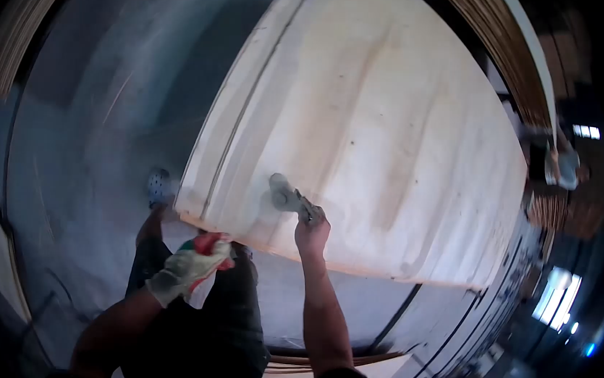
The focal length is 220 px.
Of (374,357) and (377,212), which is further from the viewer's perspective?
(374,357)

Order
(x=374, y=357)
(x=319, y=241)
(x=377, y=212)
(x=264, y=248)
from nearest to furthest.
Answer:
(x=319, y=241), (x=264, y=248), (x=377, y=212), (x=374, y=357)

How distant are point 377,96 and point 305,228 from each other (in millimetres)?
489

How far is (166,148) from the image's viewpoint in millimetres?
984

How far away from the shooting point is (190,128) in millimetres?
1080

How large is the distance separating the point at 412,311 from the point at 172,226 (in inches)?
88.57

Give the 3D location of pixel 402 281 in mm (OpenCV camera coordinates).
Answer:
(447, 409, 854)

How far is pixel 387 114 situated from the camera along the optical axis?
0.68m

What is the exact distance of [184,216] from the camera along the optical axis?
55.6 centimetres

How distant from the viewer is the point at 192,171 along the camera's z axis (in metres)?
0.54

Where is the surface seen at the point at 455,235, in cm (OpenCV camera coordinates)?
(78.4, 24.2, 91.2)

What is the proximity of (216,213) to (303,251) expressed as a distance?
0.26m

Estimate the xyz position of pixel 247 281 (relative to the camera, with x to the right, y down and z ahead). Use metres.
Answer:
(-0.176, 0.303, 0.664)

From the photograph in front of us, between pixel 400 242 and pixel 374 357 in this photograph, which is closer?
pixel 400 242

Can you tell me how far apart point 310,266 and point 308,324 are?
0.13 m

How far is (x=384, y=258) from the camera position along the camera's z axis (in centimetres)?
78.5

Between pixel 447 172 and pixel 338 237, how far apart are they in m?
0.57

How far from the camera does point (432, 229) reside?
839mm

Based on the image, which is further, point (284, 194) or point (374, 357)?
point (374, 357)

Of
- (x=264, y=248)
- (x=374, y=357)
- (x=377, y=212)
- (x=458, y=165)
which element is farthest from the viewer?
(x=374, y=357)

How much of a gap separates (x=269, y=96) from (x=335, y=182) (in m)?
0.32

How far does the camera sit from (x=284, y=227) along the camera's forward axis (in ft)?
2.06

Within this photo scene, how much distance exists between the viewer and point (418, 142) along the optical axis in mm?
735
